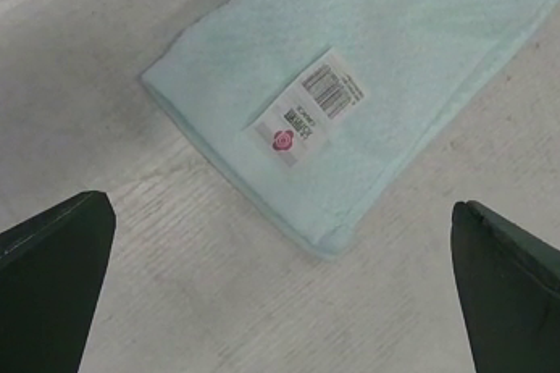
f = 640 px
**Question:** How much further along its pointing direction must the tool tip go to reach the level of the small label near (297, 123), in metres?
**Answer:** roughly 0.09 metres

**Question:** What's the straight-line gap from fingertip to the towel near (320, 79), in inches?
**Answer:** roughly 5 inches

